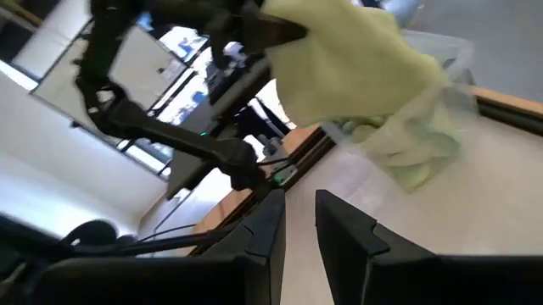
What's the as-the-crow-flies distance from the point at 69,248 to the point at 125,161 (cm)? Round it. Number only. 319
Which is the more faraway one, the point at 125,161 or the point at 69,248? point at 125,161
Guess how far the point at 482,241 is from the lens. (Unit: cm) Round it. Number only. 33
Can you measure the point at 70,17 to the point at 482,241 (cm)? Round it. Number only. 357
